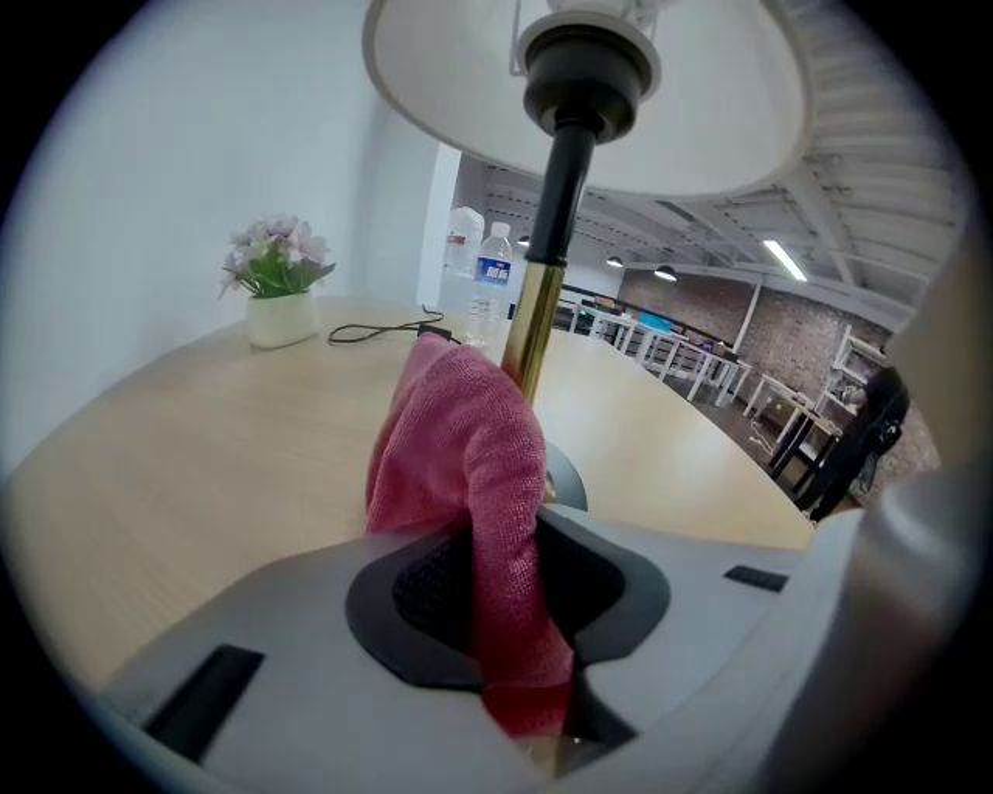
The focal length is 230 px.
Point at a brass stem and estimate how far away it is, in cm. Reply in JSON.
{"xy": [525, 348], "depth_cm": 10.0}
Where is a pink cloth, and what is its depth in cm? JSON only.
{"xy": [460, 445], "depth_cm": 10.2}
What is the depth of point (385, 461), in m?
0.110
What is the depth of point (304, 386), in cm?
22.1
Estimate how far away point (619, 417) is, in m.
0.305
